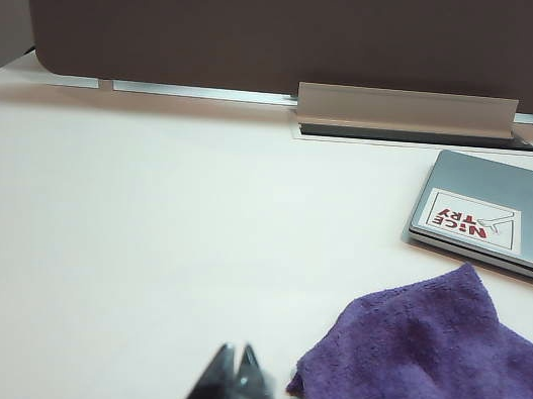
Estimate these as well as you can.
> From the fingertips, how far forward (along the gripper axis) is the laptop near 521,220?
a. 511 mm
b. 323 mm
b
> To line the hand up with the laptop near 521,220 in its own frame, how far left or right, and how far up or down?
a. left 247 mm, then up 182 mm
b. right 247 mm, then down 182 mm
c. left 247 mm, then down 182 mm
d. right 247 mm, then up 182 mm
b
